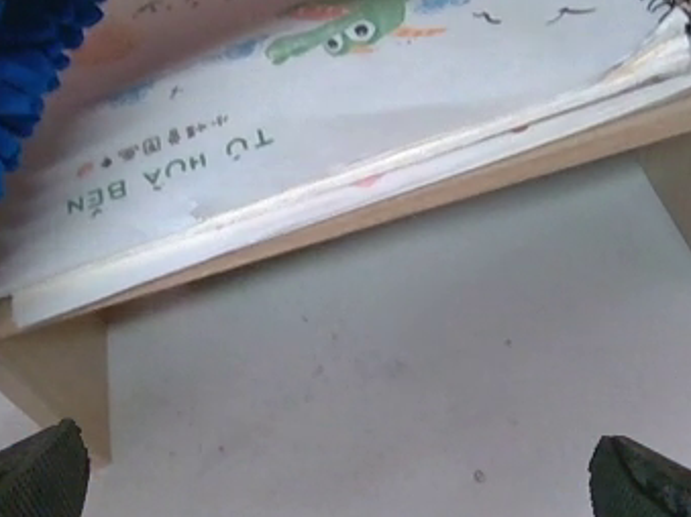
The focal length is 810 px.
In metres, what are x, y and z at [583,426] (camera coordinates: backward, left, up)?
(-0.361, -0.109, -0.077)

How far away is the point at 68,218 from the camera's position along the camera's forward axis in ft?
1.02

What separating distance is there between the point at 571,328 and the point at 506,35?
151mm

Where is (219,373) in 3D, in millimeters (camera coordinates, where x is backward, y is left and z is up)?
(-422, 67, -61)

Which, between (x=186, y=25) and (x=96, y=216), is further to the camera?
(x=186, y=25)

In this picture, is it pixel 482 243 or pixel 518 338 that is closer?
pixel 518 338

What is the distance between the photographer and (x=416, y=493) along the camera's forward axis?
35.7 centimetres

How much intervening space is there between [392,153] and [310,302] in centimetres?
15.9

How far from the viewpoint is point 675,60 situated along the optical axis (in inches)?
11.47

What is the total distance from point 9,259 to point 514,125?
0.19m

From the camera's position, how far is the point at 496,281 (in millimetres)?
421

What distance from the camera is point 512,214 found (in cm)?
44.7

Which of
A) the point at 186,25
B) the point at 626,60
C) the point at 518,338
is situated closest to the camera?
the point at 626,60

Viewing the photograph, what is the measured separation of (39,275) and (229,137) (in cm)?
8.8

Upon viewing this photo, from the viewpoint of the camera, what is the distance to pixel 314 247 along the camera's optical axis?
0.46m

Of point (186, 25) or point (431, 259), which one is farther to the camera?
point (431, 259)

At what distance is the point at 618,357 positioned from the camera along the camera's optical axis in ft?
1.25

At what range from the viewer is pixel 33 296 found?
29.9cm

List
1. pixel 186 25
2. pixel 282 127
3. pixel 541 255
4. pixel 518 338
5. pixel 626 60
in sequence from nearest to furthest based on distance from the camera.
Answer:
pixel 626 60, pixel 282 127, pixel 186 25, pixel 518 338, pixel 541 255

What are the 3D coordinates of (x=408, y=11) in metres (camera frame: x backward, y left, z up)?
(-0.339, -0.025, 0.099)

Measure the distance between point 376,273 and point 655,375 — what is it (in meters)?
0.15

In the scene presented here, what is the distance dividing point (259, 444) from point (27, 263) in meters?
0.15

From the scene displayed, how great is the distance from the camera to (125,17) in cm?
38.9
